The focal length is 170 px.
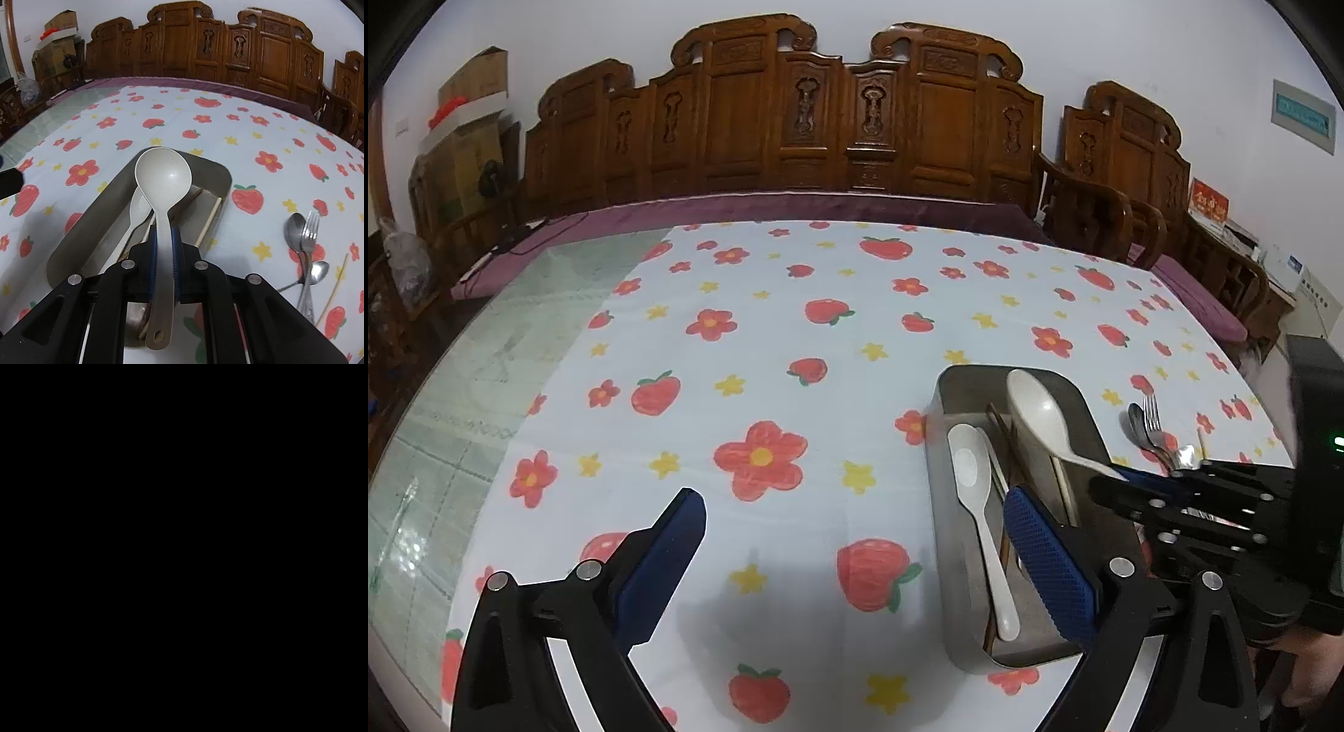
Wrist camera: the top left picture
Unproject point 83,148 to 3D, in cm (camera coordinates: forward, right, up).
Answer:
(32.3, -21.0, 7.3)

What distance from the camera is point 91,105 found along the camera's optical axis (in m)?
0.512

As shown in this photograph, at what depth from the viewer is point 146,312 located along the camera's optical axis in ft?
0.444

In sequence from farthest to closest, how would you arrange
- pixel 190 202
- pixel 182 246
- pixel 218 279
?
pixel 190 202, pixel 182 246, pixel 218 279

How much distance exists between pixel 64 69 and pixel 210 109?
1.706 m

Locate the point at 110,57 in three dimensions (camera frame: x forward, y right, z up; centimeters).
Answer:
(120.3, -62.8, 118.6)

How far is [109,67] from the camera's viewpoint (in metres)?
1.266

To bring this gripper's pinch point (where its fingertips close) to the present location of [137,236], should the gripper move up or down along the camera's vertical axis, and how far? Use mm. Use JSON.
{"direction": "down", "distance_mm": 23}

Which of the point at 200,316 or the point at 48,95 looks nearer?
the point at 200,316

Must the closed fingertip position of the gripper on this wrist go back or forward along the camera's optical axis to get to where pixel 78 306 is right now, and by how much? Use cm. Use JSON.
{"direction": "back", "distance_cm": 8.1}

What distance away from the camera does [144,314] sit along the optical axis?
0.134 meters

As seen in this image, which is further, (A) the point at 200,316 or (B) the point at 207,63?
(B) the point at 207,63

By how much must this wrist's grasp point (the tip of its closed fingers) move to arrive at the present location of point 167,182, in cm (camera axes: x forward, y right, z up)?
(2.8, -0.1, 4.1)

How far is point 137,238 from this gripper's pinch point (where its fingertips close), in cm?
8.0

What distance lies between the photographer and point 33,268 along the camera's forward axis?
147 millimetres

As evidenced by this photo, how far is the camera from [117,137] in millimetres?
346

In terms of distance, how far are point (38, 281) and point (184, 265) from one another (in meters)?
0.212

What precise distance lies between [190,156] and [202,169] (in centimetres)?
2.3

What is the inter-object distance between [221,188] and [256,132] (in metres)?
0.223

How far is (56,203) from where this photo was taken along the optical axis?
0.225 metres

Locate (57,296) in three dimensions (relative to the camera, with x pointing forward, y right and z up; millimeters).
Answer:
(44, -49, -46)

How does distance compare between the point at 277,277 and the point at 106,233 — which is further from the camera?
the point at 106,233

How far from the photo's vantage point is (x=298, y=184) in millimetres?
254

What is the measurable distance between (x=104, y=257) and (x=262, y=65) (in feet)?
4.125

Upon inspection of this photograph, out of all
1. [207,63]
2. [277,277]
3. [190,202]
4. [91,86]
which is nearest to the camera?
[277,277]

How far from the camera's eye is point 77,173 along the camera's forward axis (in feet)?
0.894

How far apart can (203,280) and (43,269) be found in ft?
0.720
